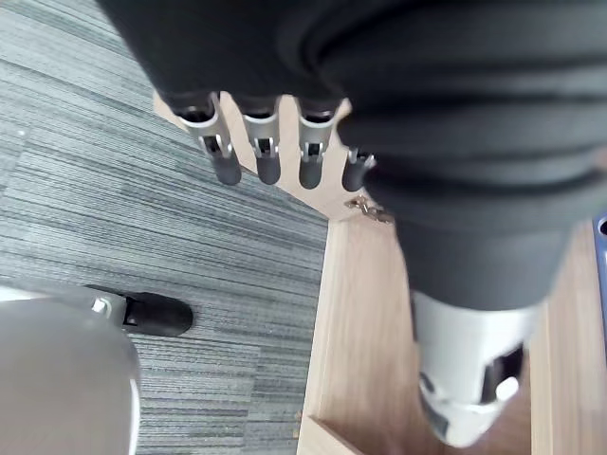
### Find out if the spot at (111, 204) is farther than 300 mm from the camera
yes

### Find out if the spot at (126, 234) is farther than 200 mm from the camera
yes

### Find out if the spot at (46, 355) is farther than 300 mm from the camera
no

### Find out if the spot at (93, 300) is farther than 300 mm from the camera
yes

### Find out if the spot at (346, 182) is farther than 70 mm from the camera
yes

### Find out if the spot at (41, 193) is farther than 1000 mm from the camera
no

